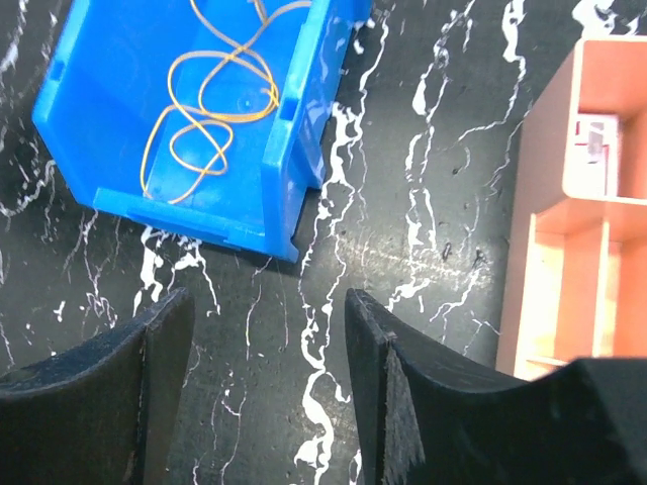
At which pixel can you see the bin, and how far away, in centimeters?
(290, 121), 21.4 centimeters

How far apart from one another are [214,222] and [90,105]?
10.7 centimetres

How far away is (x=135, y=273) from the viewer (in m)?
0.33

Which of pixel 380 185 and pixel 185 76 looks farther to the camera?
pixel 185 76

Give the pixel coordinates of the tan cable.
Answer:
[214,119]

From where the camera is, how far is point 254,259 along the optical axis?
321 mm

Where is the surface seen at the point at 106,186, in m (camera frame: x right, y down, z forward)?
(-0.151, -0.039, 0.294)

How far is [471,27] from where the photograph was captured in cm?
33.1

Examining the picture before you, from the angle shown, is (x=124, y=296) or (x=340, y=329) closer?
(x=340, y=329)

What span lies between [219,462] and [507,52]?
356 millimetres

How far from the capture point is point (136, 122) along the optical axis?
309 millimetres

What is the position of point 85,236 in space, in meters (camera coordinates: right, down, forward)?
(-0.194, -0.005, 0.342)

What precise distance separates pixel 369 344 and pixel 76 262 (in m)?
0.31

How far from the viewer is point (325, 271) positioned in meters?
0.31

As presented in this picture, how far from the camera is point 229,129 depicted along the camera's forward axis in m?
0.33

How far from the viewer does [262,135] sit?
33.3 cm

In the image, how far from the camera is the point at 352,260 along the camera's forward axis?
31.2 cm

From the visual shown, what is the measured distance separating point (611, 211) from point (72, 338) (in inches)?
14.39

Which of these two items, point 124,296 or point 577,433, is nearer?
point 577,433
